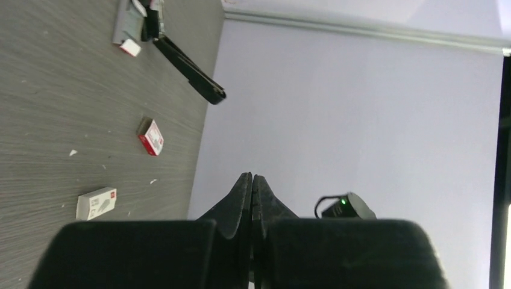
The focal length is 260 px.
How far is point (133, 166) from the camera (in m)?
0.444
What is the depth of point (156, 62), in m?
0.465
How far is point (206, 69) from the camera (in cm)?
75.5
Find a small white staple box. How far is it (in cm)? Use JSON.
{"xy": [96, 201], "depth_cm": 33.5}
